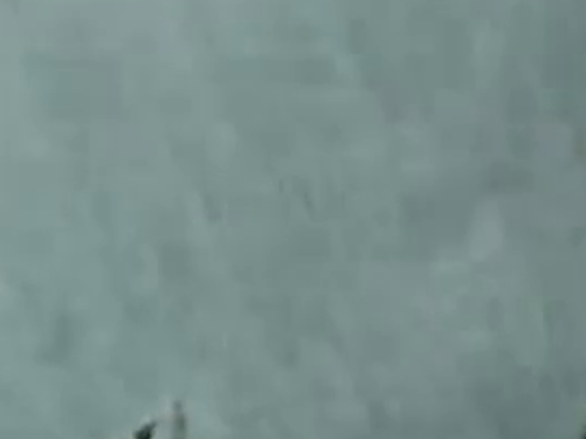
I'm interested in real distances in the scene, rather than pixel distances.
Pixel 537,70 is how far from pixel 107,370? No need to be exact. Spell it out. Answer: fifteen centimetres
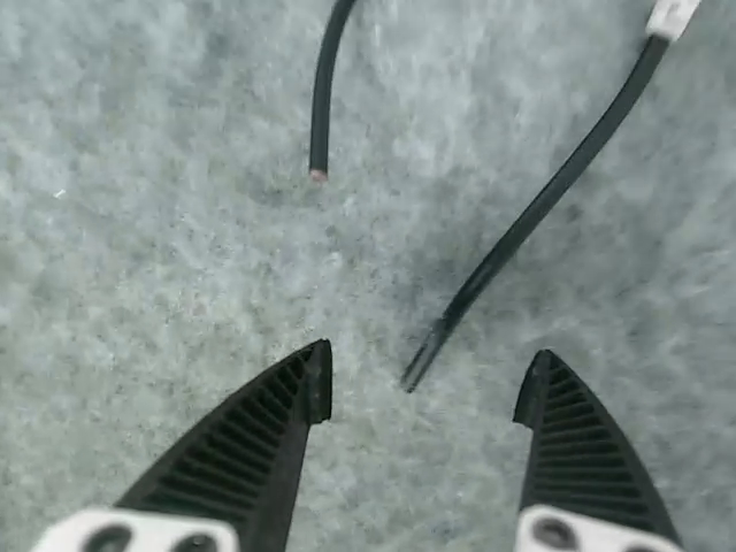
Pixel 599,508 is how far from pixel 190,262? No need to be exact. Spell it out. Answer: twelve centimetres
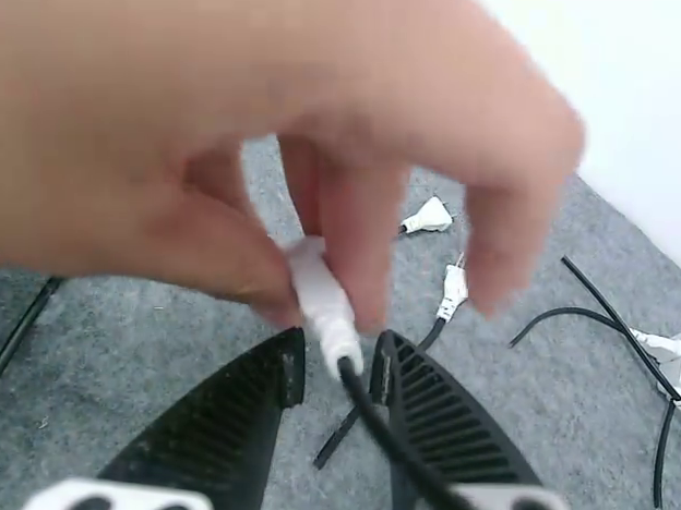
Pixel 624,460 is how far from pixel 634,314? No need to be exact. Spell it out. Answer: thirteen centimetres
